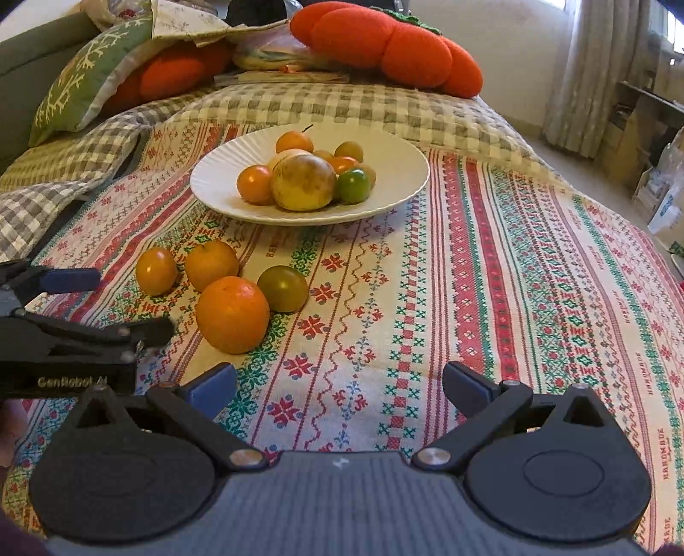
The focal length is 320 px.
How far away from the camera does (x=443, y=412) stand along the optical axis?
15.4 cm

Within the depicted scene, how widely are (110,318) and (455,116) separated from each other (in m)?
0.44

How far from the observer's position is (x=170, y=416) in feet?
0.22

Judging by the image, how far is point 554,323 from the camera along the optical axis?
0.646 ft

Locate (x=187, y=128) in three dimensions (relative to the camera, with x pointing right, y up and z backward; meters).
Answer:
(-0.214, 0.229, -0.370)

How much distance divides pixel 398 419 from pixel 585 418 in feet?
0.33

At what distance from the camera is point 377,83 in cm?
44.4

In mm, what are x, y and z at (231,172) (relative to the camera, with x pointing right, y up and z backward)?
(-104, 114, -280)

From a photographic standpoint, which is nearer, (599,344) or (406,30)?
(599,344)

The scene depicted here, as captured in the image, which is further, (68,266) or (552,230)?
(552,230)

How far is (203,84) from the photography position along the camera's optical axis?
529 mm

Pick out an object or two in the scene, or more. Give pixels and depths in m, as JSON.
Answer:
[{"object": "smooth small orange fruit", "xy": [156, 271], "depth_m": 0.198}, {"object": "large yellow-brown fruit", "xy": [303, 183], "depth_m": 0.216}, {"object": "patterned cloth", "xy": [513, 277], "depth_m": 0.230}, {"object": "checked quilt", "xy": [342, 107], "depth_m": 0.362}]

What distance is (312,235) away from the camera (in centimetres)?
24.6

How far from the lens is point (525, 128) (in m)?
1.76

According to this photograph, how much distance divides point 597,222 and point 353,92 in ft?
1.25

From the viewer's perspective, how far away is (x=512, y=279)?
0.23m

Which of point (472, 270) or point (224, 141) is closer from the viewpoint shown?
point (472, 270)

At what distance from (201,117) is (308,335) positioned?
0.37 meters
